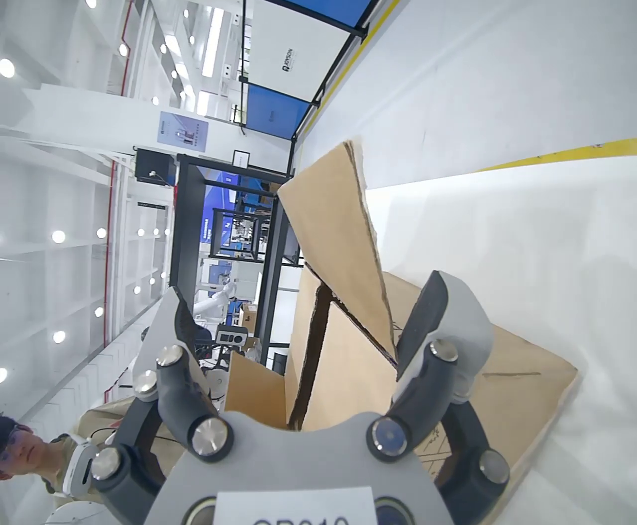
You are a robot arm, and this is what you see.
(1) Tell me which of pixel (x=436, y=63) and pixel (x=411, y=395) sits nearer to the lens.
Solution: Pixel (x=411, y=395).
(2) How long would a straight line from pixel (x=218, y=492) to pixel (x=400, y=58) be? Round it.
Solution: 88 inches.
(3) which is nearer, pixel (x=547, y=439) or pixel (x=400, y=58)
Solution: Pixel (x=547, y=439).
